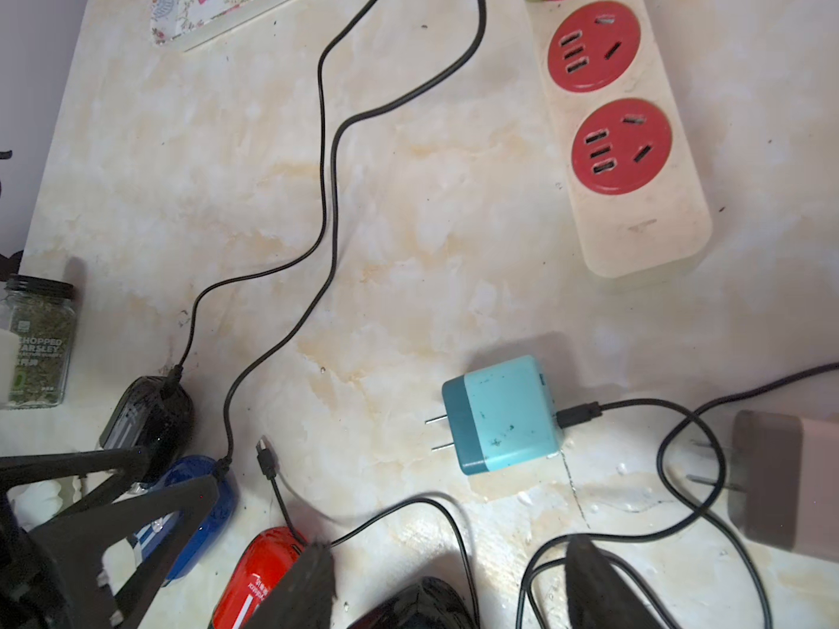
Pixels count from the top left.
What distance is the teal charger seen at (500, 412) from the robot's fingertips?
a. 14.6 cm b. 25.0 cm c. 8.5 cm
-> c. 8.5 cm
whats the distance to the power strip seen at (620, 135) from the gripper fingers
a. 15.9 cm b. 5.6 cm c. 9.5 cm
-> a. 15.9 cm
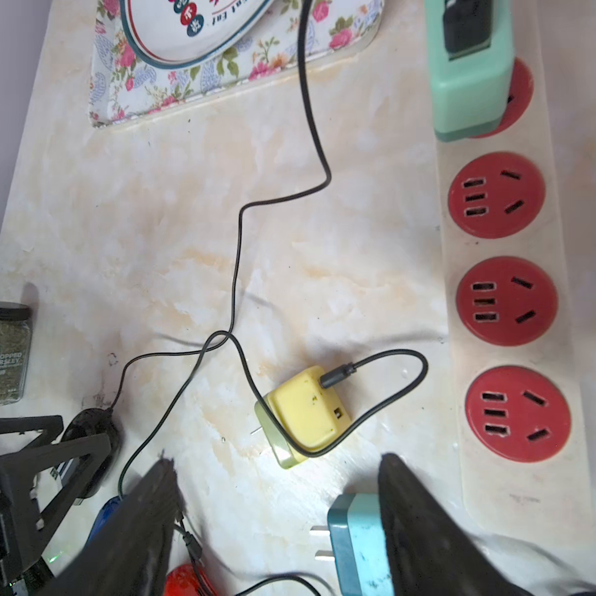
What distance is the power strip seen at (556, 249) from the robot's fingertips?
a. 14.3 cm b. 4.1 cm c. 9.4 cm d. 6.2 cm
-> a. 14.3 cm
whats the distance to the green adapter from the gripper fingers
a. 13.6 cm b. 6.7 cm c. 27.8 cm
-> a. 13.6 cm
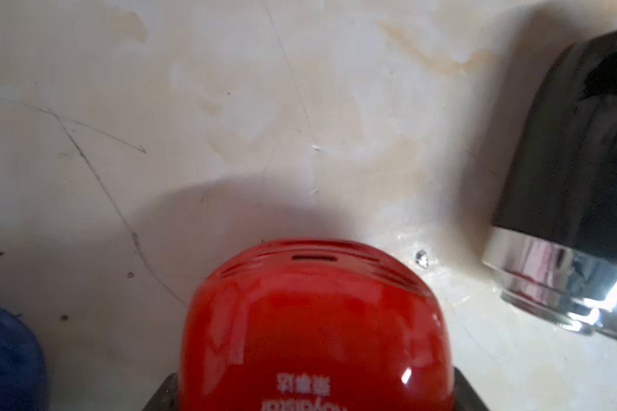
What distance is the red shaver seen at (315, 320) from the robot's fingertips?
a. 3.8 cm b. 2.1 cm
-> a. 3.8 cm
